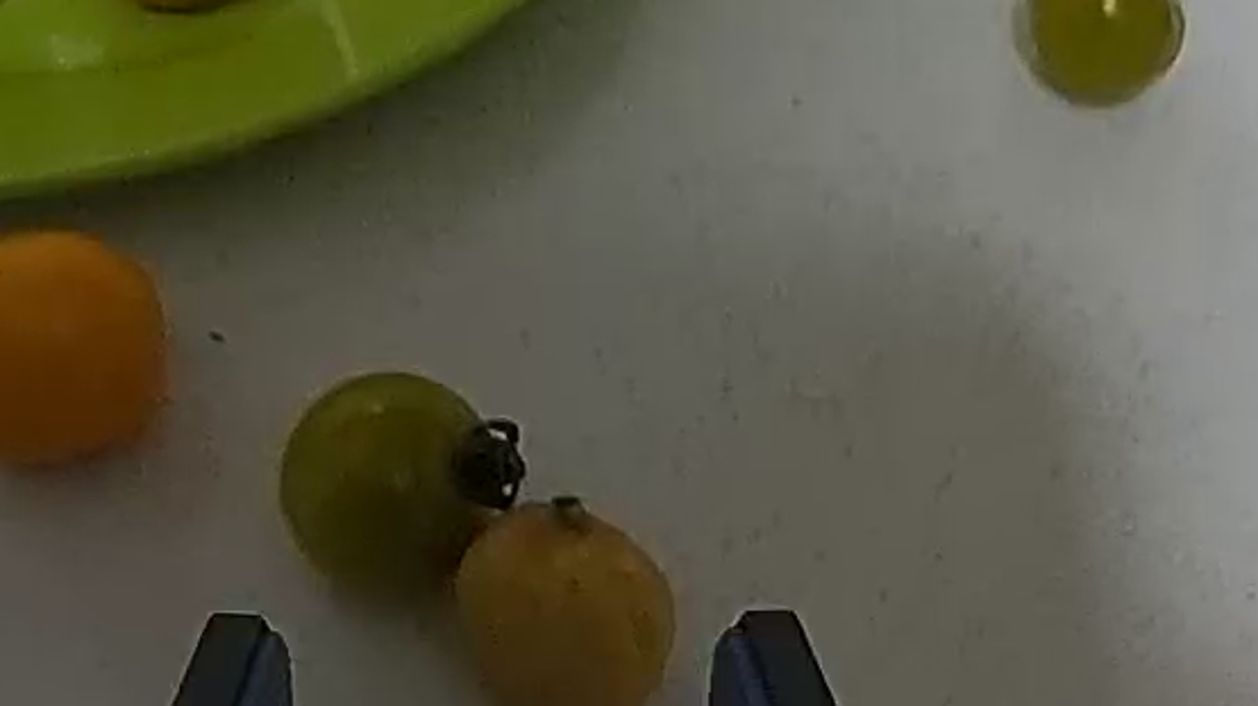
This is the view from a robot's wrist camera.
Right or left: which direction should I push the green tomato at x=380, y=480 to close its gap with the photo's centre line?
right
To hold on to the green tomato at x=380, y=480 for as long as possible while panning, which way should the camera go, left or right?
left
